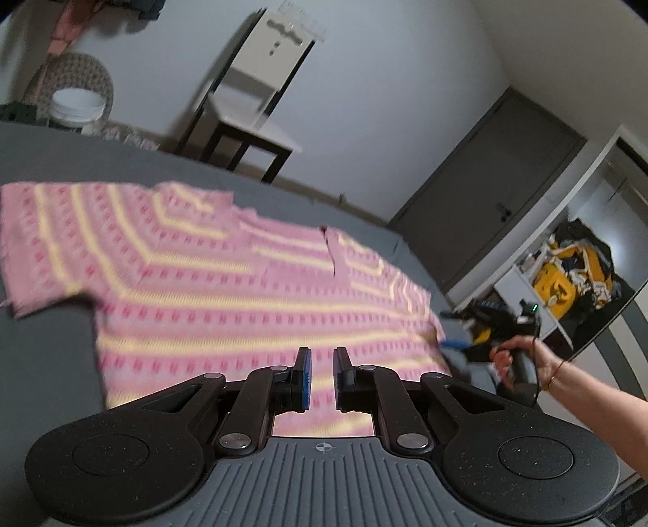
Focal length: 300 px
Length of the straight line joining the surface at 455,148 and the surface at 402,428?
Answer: 284.3cm
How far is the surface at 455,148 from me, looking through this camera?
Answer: 234.1cm
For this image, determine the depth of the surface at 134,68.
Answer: 92.5cm
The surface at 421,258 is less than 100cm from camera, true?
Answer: no
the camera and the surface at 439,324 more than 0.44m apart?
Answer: yes
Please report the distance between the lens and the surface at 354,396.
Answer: 11.0cm
